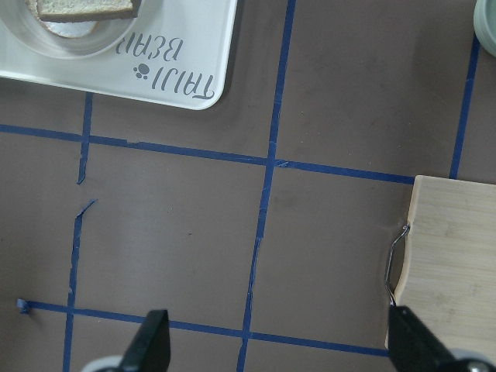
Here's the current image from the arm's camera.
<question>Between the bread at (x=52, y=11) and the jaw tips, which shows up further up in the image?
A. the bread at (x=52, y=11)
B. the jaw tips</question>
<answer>A</answer>
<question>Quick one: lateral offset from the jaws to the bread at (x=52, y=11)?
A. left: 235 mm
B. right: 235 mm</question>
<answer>A</answer>
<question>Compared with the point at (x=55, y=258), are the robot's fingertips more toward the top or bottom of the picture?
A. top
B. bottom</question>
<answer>B</answer>
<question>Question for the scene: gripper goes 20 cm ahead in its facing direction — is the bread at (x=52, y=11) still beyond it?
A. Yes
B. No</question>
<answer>A</answer>
